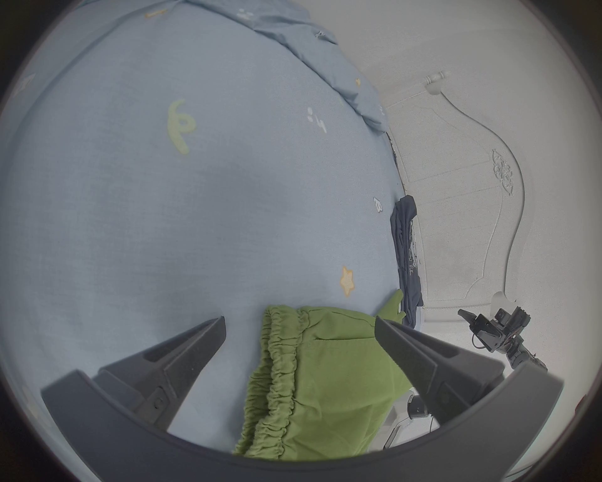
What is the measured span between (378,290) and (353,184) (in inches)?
7.79

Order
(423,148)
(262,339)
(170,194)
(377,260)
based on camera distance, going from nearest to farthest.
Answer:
(170,194) < (262,339) < (377,260) < (423,148)

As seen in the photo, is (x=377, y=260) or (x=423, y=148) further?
(x=423, y=148)

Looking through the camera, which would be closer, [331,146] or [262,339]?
[262,339]

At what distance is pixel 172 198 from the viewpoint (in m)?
0.079

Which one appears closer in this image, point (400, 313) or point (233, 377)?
point (233, 377)

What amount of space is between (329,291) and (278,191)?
0.374ft

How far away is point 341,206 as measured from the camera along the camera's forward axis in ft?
0.719

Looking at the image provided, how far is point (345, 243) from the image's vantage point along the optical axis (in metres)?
0.210

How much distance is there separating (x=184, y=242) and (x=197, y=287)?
0.027 m

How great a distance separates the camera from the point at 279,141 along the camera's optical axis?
151 mm

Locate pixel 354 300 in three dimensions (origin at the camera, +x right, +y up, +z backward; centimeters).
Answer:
(7.2, -7.9, -20.6)

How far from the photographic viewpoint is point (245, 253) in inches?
4.28

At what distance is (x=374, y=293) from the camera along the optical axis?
0.852ft

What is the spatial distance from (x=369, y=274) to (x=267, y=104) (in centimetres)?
27.9

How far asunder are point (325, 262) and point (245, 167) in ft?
0.394

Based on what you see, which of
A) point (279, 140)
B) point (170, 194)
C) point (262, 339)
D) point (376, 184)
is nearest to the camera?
point (170, 194)

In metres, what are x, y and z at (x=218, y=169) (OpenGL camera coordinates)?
(-0.058, 0.051, -0.102)

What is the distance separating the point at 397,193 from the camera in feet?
1.876

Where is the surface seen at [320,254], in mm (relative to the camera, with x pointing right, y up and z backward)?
(21, -14, -168)

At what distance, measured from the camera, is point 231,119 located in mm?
114

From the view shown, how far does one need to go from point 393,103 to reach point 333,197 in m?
1.133

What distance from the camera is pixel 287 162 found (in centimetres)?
15.5
